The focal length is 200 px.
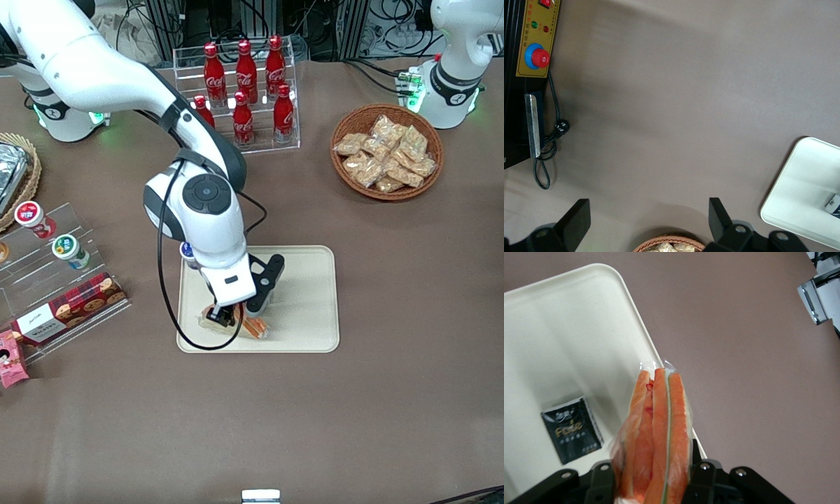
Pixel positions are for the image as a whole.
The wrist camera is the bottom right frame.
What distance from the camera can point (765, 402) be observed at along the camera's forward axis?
34.5cm

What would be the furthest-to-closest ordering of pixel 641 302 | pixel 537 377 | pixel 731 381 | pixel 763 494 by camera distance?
pixel 731 381, pixel 641 302, pixel 537 377, pixel 763 494

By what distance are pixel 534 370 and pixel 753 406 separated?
1.099ft

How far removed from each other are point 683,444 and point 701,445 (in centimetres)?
21.9

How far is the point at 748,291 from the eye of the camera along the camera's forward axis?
0.343 meters

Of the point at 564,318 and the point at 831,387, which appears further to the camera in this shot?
the point at 831,387

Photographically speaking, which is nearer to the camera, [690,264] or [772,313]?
[690,264]

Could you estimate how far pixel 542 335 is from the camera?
0.273 meters

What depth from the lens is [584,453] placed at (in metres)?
0.255

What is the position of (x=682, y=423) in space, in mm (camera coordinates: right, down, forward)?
(5, 28, 125)

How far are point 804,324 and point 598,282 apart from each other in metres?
0.356

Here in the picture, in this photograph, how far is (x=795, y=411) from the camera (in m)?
0.358

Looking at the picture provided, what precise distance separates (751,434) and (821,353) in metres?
0.204

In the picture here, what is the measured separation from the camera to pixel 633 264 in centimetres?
30.3

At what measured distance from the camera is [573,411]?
25.4 cm

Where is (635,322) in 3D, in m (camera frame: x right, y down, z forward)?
(-0.058, -0.083, 0.301)

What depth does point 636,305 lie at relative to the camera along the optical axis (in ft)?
0.995

